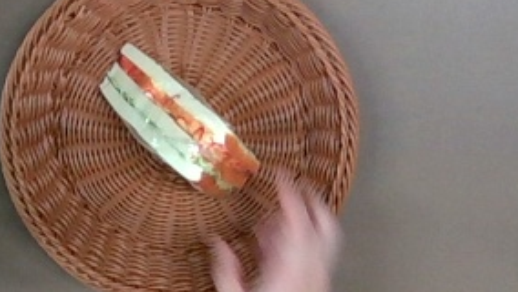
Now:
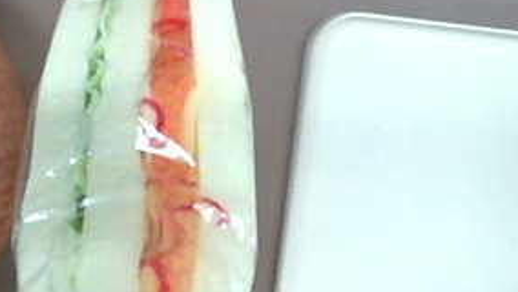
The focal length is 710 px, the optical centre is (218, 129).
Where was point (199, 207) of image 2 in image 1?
out of view
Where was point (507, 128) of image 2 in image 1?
out of view
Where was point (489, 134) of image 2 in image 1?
out of view
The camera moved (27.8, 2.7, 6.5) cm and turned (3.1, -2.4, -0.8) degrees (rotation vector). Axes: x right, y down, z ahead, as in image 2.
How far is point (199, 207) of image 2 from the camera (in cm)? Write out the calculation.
Match in image 1: out of view, so can't triangulate
Estimated depth ≈ 13.5 cm
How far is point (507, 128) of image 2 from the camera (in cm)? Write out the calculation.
Match in image 1: out of view, so can't triangulate
Estimated depth ≈ 54.0 cm
